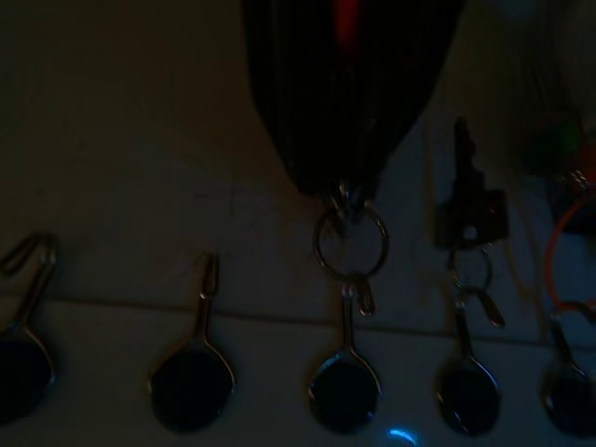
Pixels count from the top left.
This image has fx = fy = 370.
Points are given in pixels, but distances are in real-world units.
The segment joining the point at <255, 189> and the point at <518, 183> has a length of 4 inches.
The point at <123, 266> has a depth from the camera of 4 inches.
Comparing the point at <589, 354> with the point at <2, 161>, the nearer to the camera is the point at <2, 161>.
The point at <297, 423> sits 4 inches from the camera.
